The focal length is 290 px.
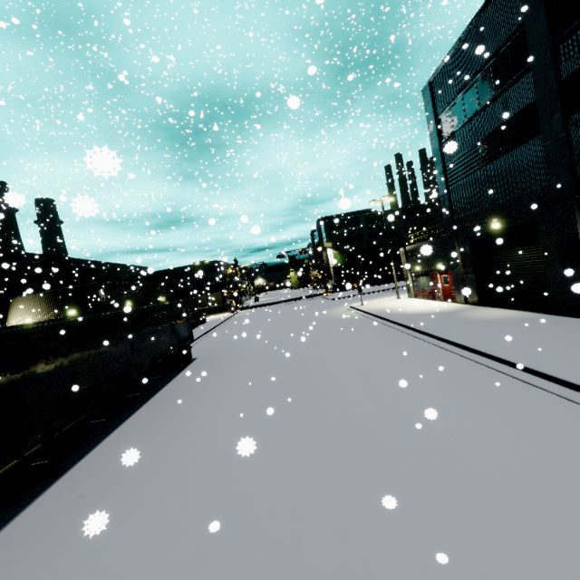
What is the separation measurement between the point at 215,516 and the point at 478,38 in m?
22.2

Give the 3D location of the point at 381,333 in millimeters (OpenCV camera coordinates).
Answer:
(5338, 2498, 16828)

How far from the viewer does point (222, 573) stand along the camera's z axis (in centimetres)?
409

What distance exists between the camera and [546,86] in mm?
11562

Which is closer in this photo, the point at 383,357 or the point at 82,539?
the point at 82,539

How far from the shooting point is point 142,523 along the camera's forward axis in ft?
17.5

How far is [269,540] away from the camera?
4.47 meters

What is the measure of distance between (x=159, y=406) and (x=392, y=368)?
915 cm

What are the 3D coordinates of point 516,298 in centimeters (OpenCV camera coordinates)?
(1229, 47, 1577)

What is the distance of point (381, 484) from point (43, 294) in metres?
29.2

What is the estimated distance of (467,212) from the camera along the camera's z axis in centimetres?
1791

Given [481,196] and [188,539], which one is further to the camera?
[481,196]

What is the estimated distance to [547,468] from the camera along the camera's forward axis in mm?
4898

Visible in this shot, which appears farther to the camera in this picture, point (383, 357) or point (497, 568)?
point (383, 357)

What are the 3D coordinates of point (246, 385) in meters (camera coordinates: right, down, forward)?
(-1.81, 3.94, 11.96)

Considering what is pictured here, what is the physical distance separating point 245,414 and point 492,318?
12.9m

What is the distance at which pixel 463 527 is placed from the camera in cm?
412

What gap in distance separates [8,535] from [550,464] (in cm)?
1016

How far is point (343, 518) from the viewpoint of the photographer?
182 inches

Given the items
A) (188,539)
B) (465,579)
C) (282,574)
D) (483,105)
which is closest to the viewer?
(465,579)

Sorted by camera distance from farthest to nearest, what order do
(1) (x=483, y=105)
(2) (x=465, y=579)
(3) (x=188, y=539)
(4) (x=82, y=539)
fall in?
1. (1) (x=483, y=105)
2. (4) (x=82, y=539)
3. (3) (x=188, y=539)
4. (2) (x=465, y=579)

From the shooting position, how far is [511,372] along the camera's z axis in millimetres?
8570

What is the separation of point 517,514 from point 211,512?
4890 mm
